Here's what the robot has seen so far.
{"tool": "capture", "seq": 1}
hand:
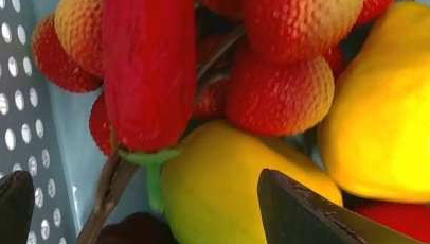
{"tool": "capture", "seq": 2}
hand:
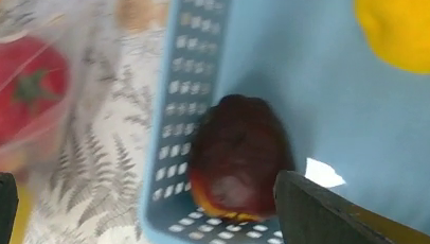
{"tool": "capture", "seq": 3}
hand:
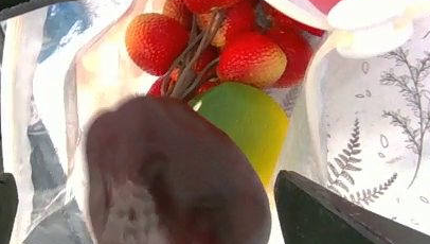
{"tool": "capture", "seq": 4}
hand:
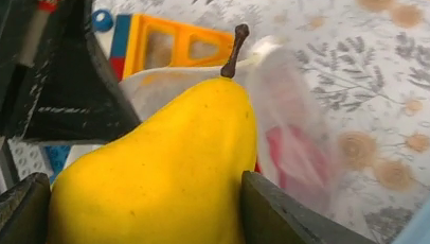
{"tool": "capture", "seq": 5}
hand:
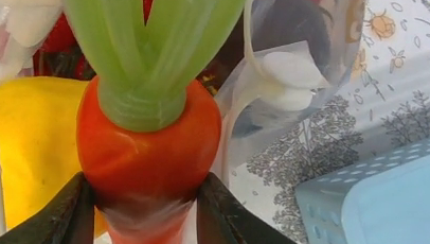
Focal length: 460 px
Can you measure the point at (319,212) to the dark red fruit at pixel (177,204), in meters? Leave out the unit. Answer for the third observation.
0.07
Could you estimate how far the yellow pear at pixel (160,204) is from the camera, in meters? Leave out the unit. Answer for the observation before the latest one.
0.13
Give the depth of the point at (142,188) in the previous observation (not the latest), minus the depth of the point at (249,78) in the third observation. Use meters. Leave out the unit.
-0.14
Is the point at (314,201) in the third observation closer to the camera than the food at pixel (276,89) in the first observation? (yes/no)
yes
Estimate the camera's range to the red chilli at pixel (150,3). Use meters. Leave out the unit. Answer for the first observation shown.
0.13
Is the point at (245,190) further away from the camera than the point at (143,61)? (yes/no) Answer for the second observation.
no
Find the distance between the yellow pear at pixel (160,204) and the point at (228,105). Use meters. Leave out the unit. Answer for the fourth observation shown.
0.04
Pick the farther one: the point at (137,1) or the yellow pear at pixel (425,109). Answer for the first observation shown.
yellow pear at pixel (425,109)
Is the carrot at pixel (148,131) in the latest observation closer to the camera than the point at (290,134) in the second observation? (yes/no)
yes
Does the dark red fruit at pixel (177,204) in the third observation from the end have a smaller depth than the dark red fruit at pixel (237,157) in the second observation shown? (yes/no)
yes
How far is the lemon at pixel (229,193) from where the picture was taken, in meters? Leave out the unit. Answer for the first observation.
0.17
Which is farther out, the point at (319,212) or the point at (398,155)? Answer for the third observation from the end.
point at (398,155)
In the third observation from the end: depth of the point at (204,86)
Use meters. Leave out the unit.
0.28
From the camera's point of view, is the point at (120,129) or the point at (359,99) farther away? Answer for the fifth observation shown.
point at (359,99)
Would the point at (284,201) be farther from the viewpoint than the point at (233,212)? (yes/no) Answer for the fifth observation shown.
yes
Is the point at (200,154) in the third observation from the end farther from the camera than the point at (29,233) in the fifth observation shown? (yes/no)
yes
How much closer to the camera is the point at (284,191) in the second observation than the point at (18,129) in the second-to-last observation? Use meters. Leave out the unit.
0.07
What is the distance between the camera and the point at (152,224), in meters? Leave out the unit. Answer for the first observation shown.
0.20
